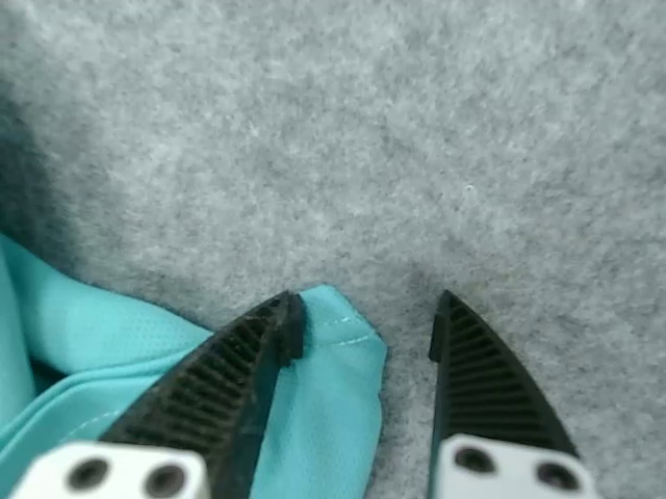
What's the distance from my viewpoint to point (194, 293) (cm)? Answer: 11.9 cm
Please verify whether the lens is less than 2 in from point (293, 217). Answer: no
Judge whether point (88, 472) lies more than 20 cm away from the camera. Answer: no
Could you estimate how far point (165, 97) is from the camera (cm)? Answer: 10.3 cm
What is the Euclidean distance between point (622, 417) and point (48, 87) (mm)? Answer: 164 mm
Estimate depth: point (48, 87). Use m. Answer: 0.103 m
